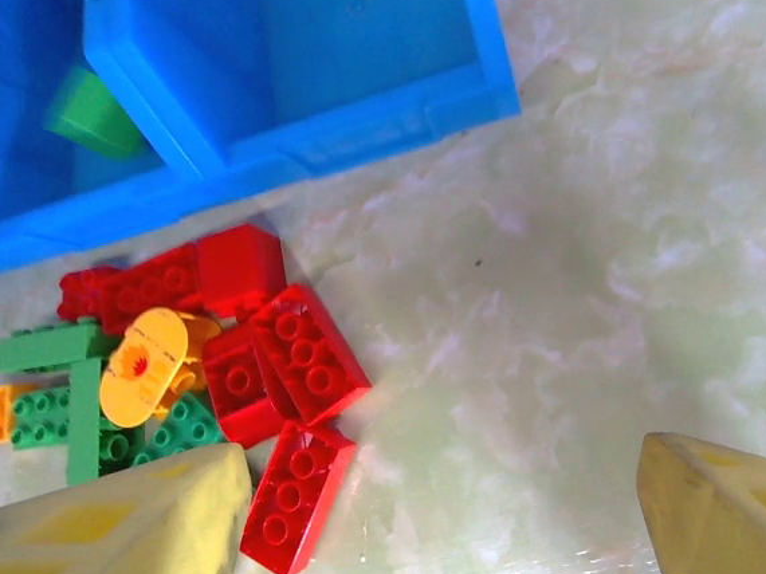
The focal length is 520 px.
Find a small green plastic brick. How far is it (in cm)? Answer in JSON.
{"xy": [40, 412], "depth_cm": 28.7}
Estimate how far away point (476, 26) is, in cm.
20.6
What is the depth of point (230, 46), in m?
0.281
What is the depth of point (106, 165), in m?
0.340
